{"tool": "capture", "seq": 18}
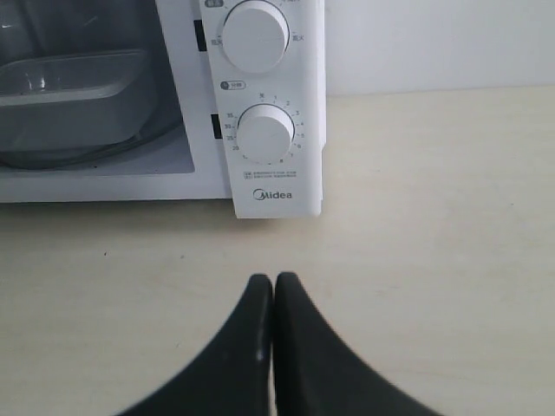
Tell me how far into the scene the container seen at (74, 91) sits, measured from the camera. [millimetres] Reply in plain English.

The camera depth at the container seen at (74, 91) is 400 millimetres.

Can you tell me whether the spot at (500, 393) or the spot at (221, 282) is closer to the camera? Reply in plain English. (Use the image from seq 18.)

From the camera's viewpoint, the closer of the spot at (500, 393) and the spot at (221, 282) is the spot at (500, 393).

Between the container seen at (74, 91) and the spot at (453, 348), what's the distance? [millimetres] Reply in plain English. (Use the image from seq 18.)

The distance of the container seen at (74, 91) from the spot at (453, 348) is about 383 millimetres.

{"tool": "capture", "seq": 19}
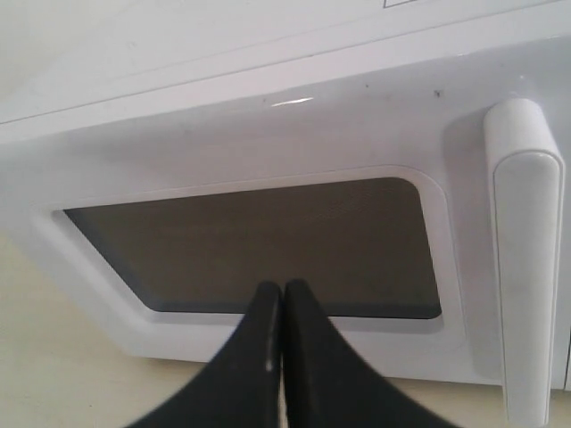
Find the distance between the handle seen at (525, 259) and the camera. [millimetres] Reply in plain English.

Along the camera's viewing axis, the handle seen at (525, 259) is 163 millimetres out.

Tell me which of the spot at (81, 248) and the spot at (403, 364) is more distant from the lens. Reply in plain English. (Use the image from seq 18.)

Ranking the spot at (81, 248) and the spot at (403, 364) by depth, the farther comes out as the spot at (81, 248).

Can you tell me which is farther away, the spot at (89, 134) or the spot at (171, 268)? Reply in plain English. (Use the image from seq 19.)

Out of the spot at (89, 134) and the spot at (171, 268), the one further from the camera is the spot at (171, 268).

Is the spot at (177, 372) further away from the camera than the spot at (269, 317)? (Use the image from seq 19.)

yes

